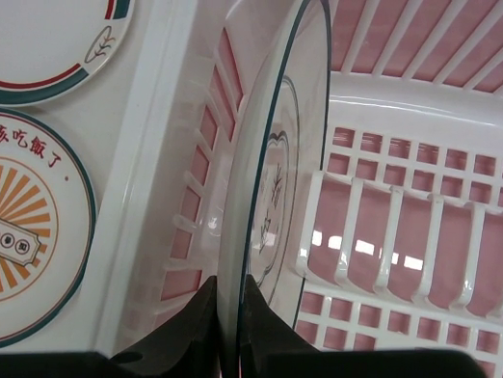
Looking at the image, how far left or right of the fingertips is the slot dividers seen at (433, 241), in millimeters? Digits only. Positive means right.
+134
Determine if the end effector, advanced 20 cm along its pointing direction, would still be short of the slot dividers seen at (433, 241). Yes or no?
No
